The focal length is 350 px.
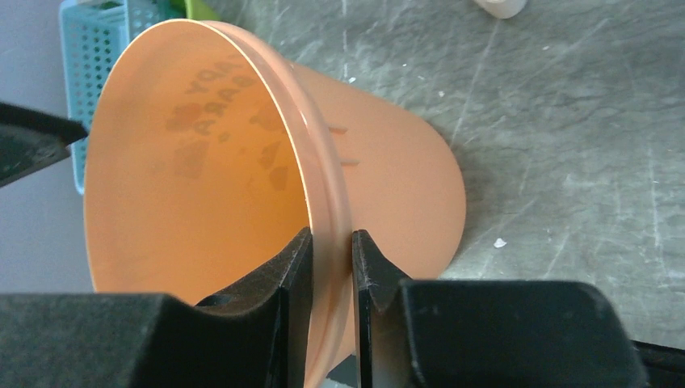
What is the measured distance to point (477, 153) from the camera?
34.5 centimetres

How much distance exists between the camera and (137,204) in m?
0.28

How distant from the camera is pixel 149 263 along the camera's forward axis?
0.908ft

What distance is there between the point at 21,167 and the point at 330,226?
0.21 m

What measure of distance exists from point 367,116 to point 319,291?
104mm

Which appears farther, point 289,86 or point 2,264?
point 2,264

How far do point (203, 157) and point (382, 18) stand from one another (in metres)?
0.25

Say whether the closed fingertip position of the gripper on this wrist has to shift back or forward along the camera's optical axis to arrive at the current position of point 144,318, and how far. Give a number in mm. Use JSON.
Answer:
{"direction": "back", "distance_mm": 115}

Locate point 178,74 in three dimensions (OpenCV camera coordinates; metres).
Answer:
(-0.117, -0.081, 0.239)

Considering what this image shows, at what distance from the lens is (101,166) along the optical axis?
26.0 centimetres

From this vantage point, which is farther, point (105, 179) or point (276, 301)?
point (105, 179)

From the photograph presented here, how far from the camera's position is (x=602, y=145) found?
0.953 ft

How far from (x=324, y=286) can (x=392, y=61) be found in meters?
0.31

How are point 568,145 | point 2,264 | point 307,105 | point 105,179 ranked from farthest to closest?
point 2,264
point 568,145
point 105,179
point 307,105

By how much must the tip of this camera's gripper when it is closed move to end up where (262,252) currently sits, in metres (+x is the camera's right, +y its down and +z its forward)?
(-0.070, 0.034, 0.155)

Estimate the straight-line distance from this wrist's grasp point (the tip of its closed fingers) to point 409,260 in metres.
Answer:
0.08

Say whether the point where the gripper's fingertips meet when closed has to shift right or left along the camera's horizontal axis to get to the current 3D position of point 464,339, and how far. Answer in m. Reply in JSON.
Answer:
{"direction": "right", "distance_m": 0.016}

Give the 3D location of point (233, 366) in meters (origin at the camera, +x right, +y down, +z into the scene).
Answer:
(-0.017, 0.026, 0.052)

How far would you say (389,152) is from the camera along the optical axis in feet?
0.66

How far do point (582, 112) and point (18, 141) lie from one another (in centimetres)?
40.7

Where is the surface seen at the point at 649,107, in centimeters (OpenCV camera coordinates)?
(23.7, -6.6, 27.3)

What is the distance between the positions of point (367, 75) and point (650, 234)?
0.999 feet

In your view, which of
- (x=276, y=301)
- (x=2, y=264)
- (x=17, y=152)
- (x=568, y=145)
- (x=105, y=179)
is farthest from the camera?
(x=2, y=264)

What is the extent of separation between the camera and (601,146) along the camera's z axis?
29.1 cm

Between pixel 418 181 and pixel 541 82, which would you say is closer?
pixel 418 181

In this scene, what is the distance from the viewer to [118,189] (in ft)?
0.88

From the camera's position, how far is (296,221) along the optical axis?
31.9 cm
